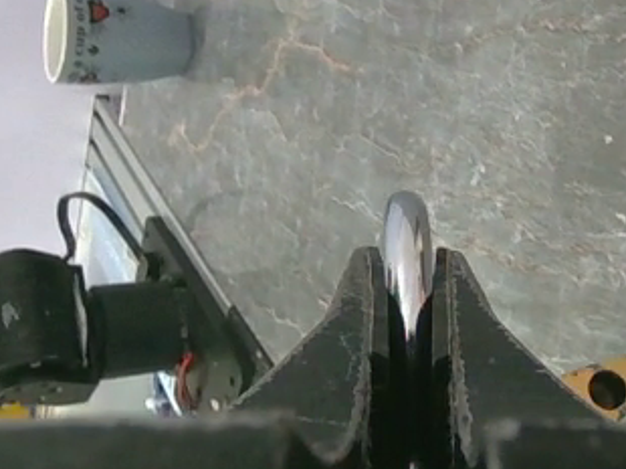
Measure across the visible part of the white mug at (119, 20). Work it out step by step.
True span ≈ 10.3 cm
Opposite edges: (45, 20), (200, 20)
Span in pixels = 200 − 45 = 155 px
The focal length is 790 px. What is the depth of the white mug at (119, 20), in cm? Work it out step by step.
Distance = focal length × true span ÷ span in pixels = 790 × 10.3 ÷ 155 = 52.5 cm
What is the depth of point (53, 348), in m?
0.448
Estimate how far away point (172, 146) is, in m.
0.598
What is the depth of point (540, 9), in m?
0.290
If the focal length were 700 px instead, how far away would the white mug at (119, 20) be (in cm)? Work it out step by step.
Distance = focal length × true span ÷ span in pixels = 700 × 10.3 ÷ 155 = 46.5 cm
